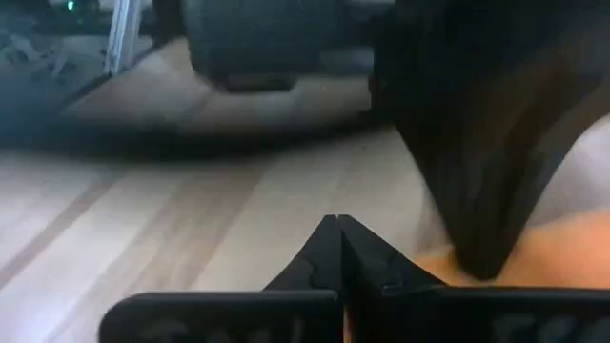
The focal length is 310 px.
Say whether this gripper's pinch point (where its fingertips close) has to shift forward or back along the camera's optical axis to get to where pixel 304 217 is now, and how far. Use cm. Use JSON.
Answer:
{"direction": "forward", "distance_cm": 5.7}

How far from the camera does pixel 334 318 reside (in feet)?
0.115

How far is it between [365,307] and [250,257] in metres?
0.091

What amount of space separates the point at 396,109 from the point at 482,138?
27 mm

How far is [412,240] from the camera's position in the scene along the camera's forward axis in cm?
14.8

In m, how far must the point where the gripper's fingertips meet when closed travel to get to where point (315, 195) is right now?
0.068

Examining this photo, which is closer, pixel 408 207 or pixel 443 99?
pixel 443 99

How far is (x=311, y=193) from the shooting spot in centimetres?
17.9

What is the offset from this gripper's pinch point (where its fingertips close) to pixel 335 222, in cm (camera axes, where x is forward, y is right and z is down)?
(-1.2, -0.1, -0.3)

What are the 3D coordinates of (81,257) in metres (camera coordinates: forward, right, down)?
(0.160, -0.117, 0.044)

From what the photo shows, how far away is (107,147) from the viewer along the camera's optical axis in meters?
0.234

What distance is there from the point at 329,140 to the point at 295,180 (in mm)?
45

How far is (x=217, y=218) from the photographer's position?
0.562 ft

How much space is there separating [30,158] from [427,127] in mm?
282

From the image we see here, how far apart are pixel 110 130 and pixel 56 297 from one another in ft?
0.497

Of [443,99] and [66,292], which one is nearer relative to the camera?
[443,99]

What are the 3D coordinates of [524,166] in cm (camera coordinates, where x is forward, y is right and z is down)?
(9.4, 6.7, -0.2)

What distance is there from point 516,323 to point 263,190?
15.8 centimetres

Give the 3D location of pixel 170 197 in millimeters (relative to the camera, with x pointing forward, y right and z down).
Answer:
(187, -82, 15)

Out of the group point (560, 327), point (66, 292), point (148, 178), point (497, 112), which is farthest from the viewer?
point (148, 178)

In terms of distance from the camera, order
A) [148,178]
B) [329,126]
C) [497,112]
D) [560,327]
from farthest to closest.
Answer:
[329,126], [148,178], [497,112], [560,327]

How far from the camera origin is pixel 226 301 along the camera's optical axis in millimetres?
35

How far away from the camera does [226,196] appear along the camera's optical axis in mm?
184

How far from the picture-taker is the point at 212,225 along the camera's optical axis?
6.62 inches

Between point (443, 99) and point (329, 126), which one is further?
point (329, 126)

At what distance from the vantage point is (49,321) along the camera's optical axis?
0.135 m

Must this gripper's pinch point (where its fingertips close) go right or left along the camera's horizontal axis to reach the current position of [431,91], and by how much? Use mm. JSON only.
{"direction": "right", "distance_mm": 26}
